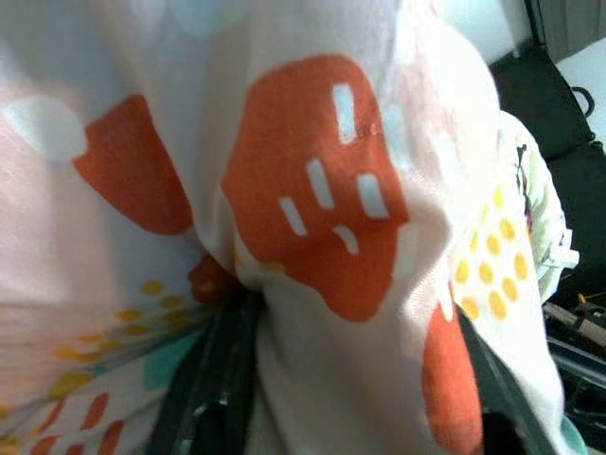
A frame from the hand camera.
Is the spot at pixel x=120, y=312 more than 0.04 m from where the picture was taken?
yes
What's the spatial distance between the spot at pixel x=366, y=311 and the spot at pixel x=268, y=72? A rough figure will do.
It's about 0.04 m.
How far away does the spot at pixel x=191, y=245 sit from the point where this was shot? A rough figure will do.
Its depth is about 0.08 m.
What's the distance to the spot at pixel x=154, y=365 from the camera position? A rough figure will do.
I'd estimate 0.09 m.
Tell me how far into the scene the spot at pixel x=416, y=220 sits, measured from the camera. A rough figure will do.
Estimated at 0.07 m.
